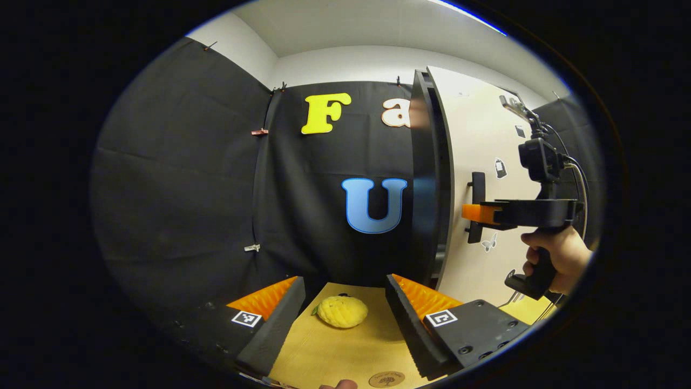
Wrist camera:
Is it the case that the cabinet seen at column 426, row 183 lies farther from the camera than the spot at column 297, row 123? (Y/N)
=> N
